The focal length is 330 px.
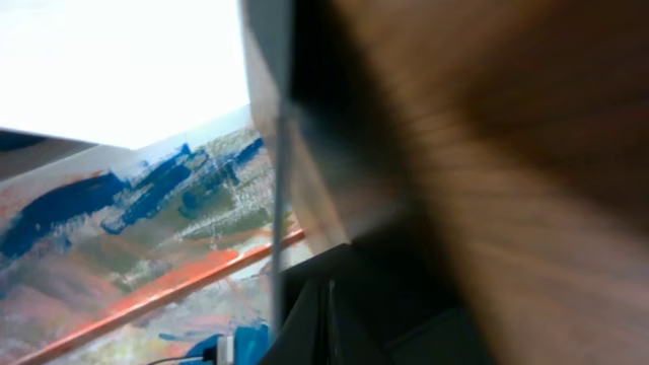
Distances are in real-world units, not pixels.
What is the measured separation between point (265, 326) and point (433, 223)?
103.2cm

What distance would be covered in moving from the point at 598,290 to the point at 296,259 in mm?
1001

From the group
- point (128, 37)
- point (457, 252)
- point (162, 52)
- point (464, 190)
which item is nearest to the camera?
point (464, 190)

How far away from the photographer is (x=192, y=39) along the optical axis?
1.396 ft

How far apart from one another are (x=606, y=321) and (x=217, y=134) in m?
0.994

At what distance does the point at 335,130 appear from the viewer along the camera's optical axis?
194mm

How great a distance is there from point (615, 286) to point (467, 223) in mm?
42

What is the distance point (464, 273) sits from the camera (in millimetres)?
120

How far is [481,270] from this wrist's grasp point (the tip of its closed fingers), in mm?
55

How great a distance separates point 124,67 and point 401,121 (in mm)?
438

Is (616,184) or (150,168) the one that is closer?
(616,184)

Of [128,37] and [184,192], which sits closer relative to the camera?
[128,37]

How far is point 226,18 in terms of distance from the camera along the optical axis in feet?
1.354

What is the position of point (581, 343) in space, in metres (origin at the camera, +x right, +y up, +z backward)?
(0.063, -0.039, -0.079)

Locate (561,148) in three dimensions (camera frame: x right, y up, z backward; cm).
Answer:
(4.5, 0.6, -6.1)

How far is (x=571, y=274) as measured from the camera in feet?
0.238

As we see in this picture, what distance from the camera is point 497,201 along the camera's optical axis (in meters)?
0.085

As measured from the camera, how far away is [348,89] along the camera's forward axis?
149mm

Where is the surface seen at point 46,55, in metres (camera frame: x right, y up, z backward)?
(-0.274, 0.125, -0.325)

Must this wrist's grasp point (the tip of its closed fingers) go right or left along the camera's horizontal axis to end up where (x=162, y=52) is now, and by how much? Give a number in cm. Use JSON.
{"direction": "left", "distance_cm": 20.7}

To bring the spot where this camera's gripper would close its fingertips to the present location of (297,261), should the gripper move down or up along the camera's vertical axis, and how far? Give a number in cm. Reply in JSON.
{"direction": "down", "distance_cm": 21.7}

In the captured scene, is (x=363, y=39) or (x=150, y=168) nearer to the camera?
(x=363, y=39)

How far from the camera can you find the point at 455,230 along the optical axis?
113 mm

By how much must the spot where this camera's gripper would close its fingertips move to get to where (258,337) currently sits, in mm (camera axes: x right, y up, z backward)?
(-199, -455, -934)

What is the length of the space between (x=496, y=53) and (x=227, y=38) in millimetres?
472

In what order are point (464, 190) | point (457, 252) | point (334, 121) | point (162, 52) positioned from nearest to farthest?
point (464, 190), point (457, 252), point (334, 121), point (162, 52)

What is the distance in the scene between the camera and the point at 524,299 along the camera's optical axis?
93 millimetres
